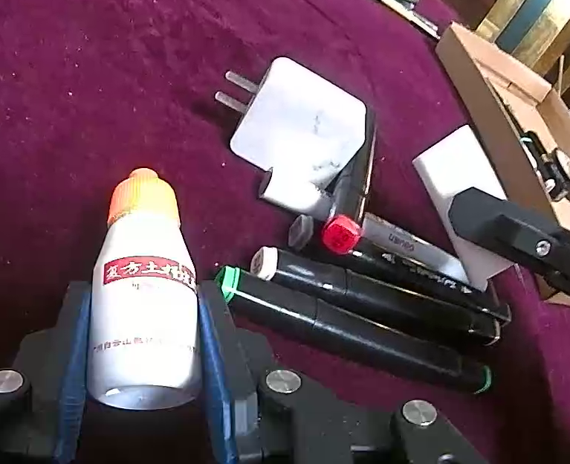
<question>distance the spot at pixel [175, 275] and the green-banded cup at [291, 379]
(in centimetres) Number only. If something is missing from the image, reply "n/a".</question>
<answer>n/a</answer>
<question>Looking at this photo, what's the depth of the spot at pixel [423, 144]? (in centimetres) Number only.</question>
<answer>31.4</answer>
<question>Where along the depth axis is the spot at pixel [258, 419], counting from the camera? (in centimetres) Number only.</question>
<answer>8.0</answer>
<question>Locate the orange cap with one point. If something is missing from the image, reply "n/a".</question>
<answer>[143, 198]</answer>
